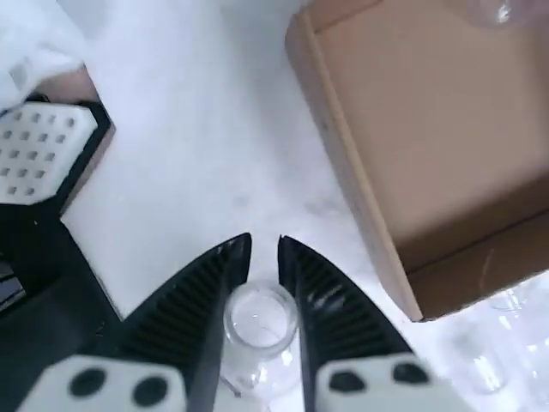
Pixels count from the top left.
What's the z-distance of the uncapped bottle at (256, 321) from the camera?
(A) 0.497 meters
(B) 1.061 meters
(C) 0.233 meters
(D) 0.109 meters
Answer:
(C)
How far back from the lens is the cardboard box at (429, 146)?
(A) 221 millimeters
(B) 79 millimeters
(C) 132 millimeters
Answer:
(A)
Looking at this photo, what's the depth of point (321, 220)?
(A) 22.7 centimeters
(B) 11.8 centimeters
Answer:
(A)
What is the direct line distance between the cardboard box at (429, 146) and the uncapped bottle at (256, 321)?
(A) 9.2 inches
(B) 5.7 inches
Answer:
(B)
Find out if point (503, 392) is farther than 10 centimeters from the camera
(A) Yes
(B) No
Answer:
(A)
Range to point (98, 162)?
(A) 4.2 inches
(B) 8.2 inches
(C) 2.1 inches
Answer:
(B)
